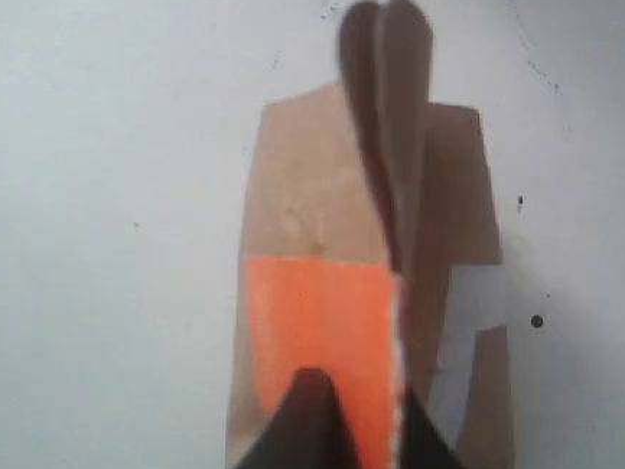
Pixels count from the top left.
I want the one farther from the camera, the spot at pixel (106, 0) or the spot at pixel (399, 449).
Comparing the spot at pixel (399, 449) and the spot at pixel (106, 0), the more distant object is the spot at pixel (106, 0).
Depth to the spot at pixel (214, 201), please.
The estimated depth of the spot at pixel (214, 201) from the camera is 24.9 cm.
Along the viewing direction, how far away is the spot at pixel (599, 143)?
The camera is separated from the spot at pixel (599, 143) by 24.9 cm.
is the spot at pixel (44, 325) further away than 10 cm from cam
Return a boolean.
true
Give the depth of the spot at pixel (182, 413) relative to the camera.
The camera is separated from the spot at pixel (182, 413) by 24.6 cm.
What's the depth of the spot at pixel (553, 355) in this frame?
Seen from the camera, the spot at pixel (553, 355) lies at a depth of 24.6 cm.
how far apart the spot at pixel (44, 325) and the spot at pixel (106, 0)
The segment joining the spot at pixel (44, 325) and the spot at pixel (106, 0) has a length of 11.3 cm.
